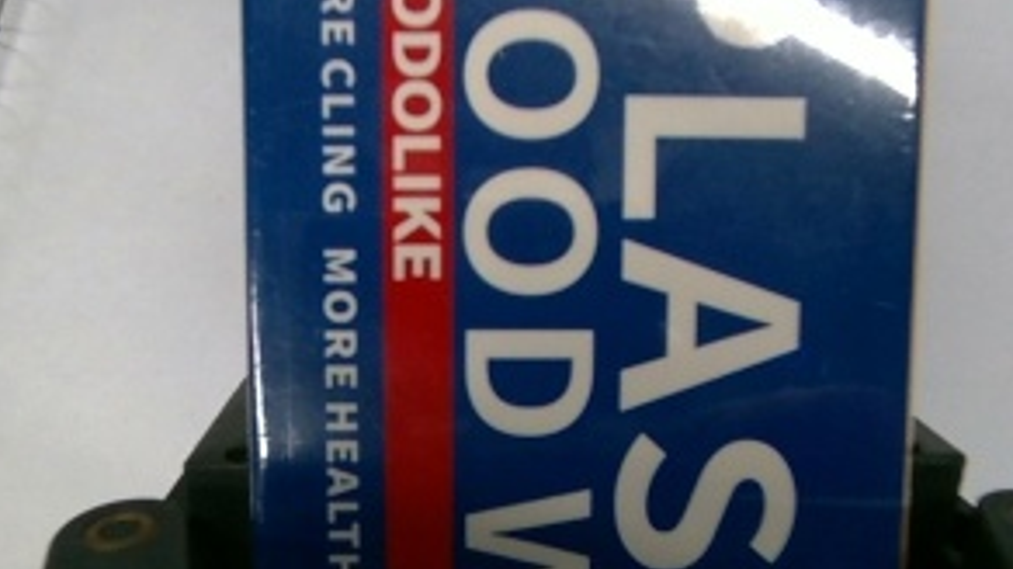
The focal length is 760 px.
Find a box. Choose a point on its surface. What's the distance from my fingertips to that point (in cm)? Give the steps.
Where the fingertips would meet: at (533, 373), depth ~ 11.2 cm
Box: at (574, 261), depth ~ 5.3 cm
Ahead = object depth - fingertip depth = 5.3 - 11.2 = -5.9 cm
Right of the fingertips ~ -0.2 cm
Down from the fingertips ~ -1.1 cm
Total distance = sqrt(ahead**2 + right**2 + down**2) = sqrt((-5.9)**2 + (-0.2)**2 + (-1.1)**2) = 6.0 cm
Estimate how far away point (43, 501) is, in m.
0.18
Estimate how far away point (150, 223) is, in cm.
17.8
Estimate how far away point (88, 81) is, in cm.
17.9
